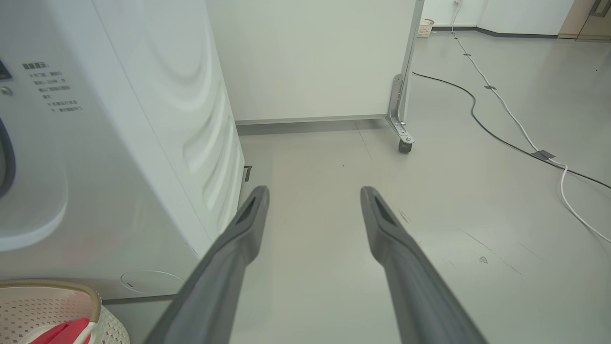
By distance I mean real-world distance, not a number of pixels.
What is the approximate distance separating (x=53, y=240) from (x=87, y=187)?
14.2cm

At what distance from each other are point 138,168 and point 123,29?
0.146 meters

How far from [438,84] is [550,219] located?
107.0 cm

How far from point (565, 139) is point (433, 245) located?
879 mm

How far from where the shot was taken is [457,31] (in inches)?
102.20

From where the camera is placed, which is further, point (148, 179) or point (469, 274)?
point (469, 274)

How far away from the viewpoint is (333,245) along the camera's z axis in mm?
588

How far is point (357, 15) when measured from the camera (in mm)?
697

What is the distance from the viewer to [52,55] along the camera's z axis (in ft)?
0.577

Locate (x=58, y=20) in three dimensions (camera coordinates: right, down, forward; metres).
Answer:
(-0.185, -0.128, 0.164)

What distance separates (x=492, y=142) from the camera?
905 mm

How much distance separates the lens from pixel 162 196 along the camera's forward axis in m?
0.294

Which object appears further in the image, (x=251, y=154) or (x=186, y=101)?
(x=251, y=154)

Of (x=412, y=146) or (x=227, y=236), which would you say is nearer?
(x=227, y=236)

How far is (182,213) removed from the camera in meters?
0.344

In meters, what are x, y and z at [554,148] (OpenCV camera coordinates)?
(0.967, -0.160, 0.858)

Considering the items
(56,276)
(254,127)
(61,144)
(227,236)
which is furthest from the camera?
(254,127)

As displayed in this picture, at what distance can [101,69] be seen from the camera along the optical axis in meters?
0.206

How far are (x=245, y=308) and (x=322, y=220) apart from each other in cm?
28.9

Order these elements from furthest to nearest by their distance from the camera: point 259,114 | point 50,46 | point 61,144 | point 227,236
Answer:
point 259,114
point 61,144
point 50,46
point 227,236

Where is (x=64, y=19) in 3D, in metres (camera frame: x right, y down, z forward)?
(-0.184, -0.131, 0.168)

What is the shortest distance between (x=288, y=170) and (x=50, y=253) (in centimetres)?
60.4

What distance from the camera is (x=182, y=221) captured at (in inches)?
13.34
